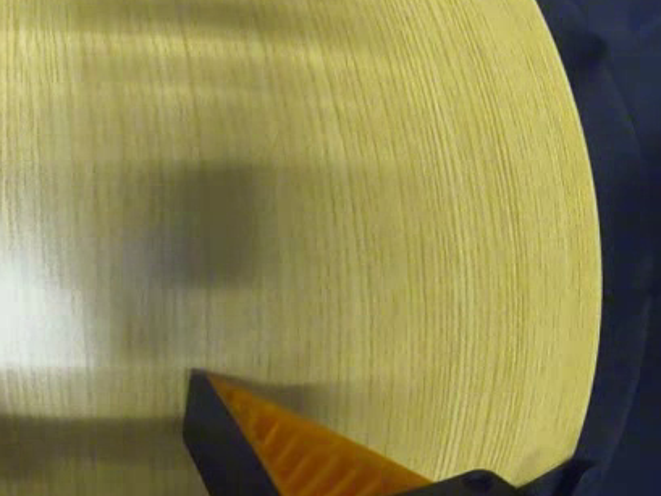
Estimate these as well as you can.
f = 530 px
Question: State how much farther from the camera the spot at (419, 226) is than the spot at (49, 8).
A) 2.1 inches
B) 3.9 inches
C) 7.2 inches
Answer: A

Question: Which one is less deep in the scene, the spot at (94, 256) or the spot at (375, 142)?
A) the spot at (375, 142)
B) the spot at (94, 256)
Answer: B

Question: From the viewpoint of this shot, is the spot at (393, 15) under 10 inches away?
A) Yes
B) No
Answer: A

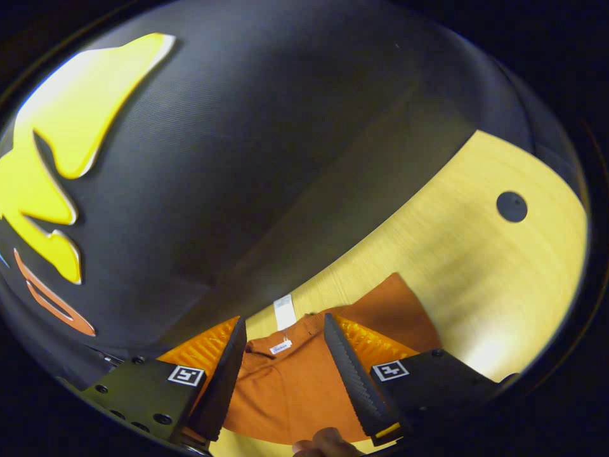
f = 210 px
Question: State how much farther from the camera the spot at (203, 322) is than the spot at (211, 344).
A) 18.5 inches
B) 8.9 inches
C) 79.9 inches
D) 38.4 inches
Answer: B

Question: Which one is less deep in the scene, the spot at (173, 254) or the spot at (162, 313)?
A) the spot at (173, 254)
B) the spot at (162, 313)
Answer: A

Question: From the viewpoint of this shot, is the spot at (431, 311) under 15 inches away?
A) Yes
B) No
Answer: A

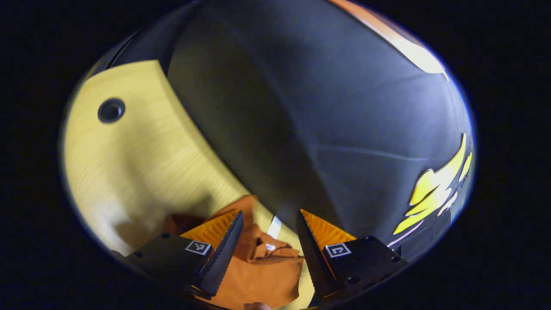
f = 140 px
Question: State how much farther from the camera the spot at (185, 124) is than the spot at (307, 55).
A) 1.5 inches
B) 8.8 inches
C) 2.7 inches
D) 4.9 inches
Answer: D

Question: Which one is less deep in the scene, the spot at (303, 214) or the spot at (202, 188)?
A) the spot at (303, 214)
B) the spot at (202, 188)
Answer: A

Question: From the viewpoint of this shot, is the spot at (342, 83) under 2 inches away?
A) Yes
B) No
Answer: B

